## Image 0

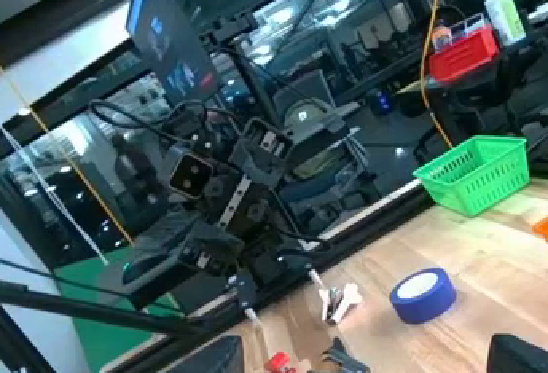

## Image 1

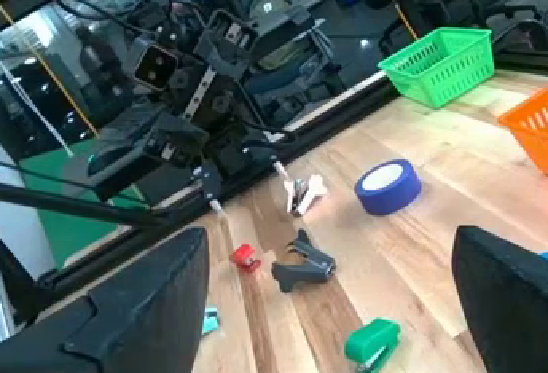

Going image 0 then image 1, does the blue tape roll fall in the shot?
no

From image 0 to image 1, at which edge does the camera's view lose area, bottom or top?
top

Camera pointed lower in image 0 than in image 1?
no

